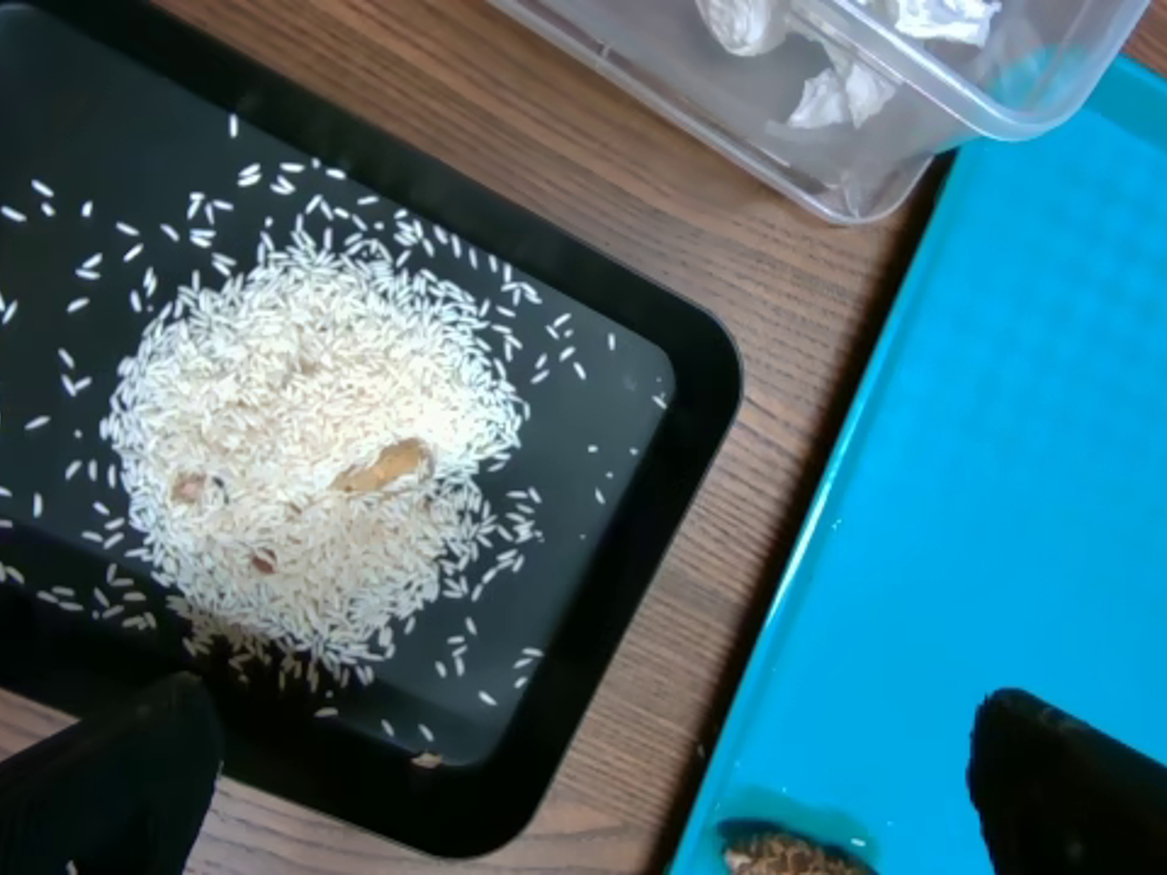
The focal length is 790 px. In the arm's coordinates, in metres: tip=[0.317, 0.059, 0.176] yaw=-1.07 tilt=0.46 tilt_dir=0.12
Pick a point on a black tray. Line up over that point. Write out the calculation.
Black tray: pixel (64, 110)
Spot straight below the gripper: (500, 520)
Gap right in the picture ~ -0.135 m
Gap up in the picture ~ 0.128 m
Picture right, in the arm's axes = (cos(yaw), sin(yaw)) = (cos(-1.07), sin(-1.07)) = (0.480, -0.877)
Picture up, in the arm's axes = (-sin(yaw), cos(yaw)) = (0.877, 0.480)
Move = gap right * picture right + gap up * picture up = -0.135 * (0.480, -0.877) + 0.128 * (0.877, 0.480) = (0.047, 0.180) m
Goal = tip + move = (0.317, 0.059) + (0.047, 0.180) = (0.364, 0.239) m
Length of the move = sqrt(0.047**2 + 0.180**2) = 0.186 m
Lined up to begin with (within 0.02 m)? 0.186 >= 0.02, so no
